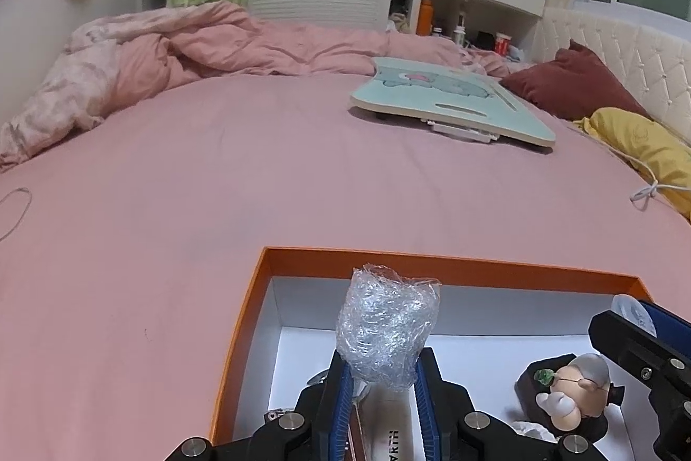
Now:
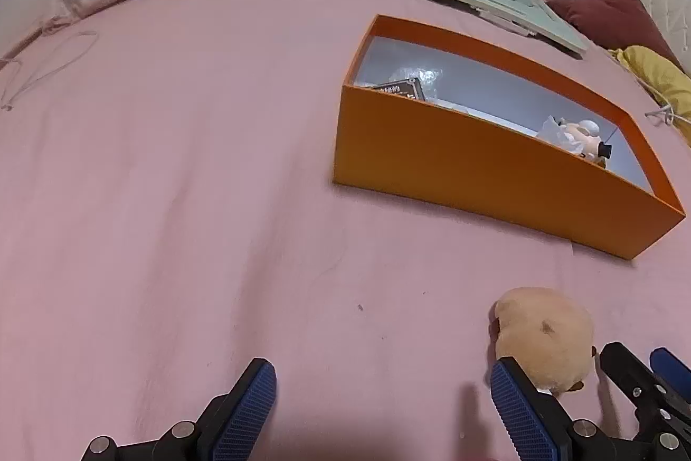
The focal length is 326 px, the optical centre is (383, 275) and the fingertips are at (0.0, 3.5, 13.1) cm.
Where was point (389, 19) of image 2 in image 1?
[284, 252]
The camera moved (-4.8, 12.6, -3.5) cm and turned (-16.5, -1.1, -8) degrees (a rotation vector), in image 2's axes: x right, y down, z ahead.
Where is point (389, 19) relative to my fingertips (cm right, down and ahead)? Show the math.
In image 1: (284, 252)
Lens distortion: too large to triangulate
Estimated depth ~ 18.4 cm
Right of the camera ~ 0.5 cm
Down from the camera ~ -18.7 cm
Offset = (right, down, depth) - fingertips = (0.5, -18.7, 18.4) - (0.0, 3.5, 13.1) = (0.5, -22.2, 5.3) cm
Between the fingers? no
